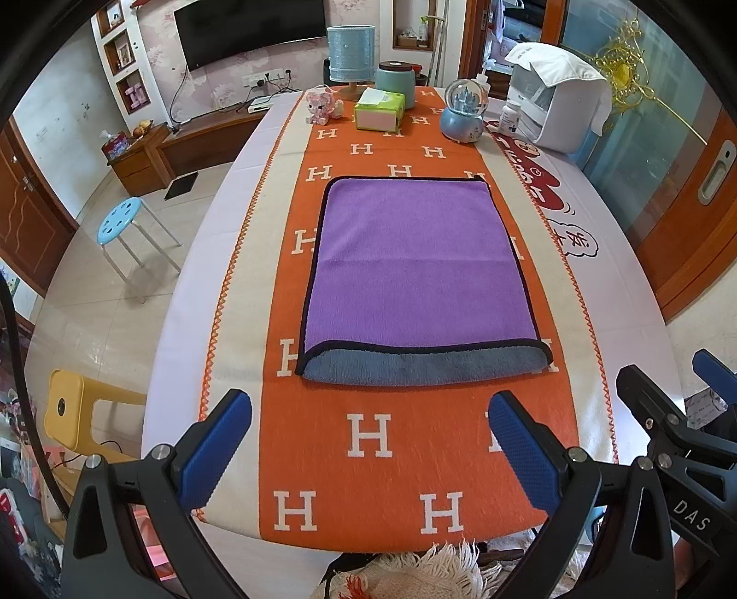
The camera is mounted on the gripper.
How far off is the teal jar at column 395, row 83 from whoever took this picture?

54.8 centimeters

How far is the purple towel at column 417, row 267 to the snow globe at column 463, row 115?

41.4 centimeters

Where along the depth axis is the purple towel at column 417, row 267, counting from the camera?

36.6 centimeters

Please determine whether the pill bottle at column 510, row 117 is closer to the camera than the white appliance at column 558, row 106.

No

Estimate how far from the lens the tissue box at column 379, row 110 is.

51.4 centimeters

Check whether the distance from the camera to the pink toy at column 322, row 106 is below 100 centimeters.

Yes

